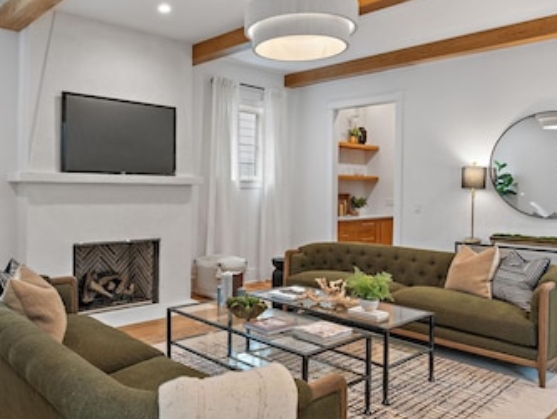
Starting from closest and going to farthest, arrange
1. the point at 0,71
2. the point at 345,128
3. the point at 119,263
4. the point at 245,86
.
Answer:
the point at 0,71
the point at 119,263
the point at 245,86
the point at 345,128

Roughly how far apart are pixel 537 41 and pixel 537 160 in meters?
1.15

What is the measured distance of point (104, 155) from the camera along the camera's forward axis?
4625 millimetres

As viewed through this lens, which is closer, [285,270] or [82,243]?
[82,243]

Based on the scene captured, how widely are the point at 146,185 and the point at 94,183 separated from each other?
61cm

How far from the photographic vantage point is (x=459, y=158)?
6.02 m

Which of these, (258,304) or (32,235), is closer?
(258,304)

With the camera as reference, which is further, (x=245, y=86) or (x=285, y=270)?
(x=245, y=86)

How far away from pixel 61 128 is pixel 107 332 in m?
2.42

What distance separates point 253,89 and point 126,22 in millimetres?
2397

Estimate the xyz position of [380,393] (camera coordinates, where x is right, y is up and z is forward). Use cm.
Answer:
(61, -116, 338)

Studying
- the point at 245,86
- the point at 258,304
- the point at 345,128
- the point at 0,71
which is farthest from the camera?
the point at 345,128

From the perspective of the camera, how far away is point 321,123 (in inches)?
284

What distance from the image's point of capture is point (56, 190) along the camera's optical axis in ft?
14.2

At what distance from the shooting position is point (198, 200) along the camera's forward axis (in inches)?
243

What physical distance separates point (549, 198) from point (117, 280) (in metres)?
4.40

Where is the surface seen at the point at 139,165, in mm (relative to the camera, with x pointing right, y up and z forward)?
(-1432, 456, 4923)

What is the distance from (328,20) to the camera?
2934 mm

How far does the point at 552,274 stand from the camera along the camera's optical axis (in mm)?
4086

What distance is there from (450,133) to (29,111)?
455 centimetres

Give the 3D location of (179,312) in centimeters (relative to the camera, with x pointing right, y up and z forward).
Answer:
(-70, -71, 342)

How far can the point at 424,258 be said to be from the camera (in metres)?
4.93

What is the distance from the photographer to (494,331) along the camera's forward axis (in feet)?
12.8
